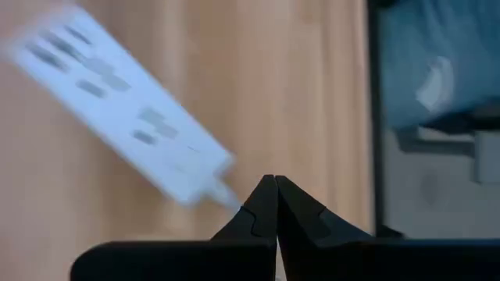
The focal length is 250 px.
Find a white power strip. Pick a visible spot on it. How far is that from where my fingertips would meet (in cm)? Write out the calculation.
Where the fingertips would meet: at (275, 186), depth: about 11.0 cm
White power strip: at (66, 51), depth: about 19.0 cm
Ahead = object depth - fingertip depth = 19.0 - 11.0 = 8.0 cm
Right of the fingertips: about -15.1 cm
Down from the fingertips: about -8.9 cm
Distance = sqrt(ahead^2 + right^2 + down^2) = sqrt(8.0^2 + (-15.1)^2 + (-8.9)^2) = 19.3 cm
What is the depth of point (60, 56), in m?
0.189
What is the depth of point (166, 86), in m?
0.214
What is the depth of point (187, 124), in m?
0.220
